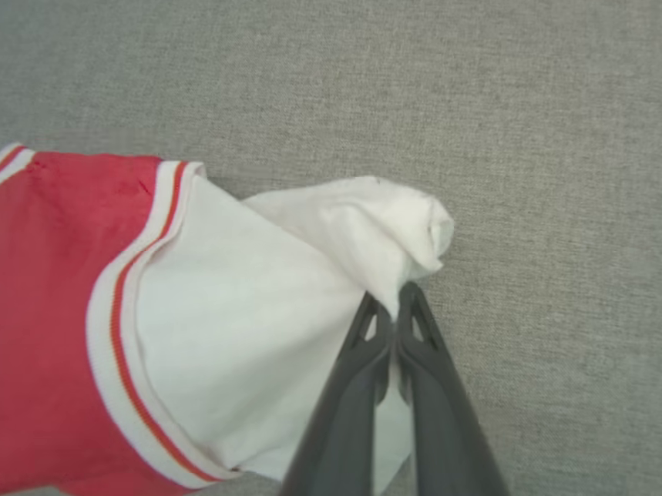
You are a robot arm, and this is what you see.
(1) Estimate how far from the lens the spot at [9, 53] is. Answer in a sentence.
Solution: Looking through the camera, the spot at [9, 53] is about 9.1 in away.
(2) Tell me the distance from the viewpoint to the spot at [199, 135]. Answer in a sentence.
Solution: The spot at [199, 135] appears at a camera distance of 7.4 in.
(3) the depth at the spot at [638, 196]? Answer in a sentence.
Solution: Along the camera's viewing axis, the spot at [638, 196] is 5.4 in out.
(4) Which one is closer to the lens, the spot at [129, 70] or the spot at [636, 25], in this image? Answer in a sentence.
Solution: Checking the spot at [129, 70] against the spot at [636, 25], the one with less depth is the spot at [636, 25].
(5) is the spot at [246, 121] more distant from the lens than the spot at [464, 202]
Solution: yep
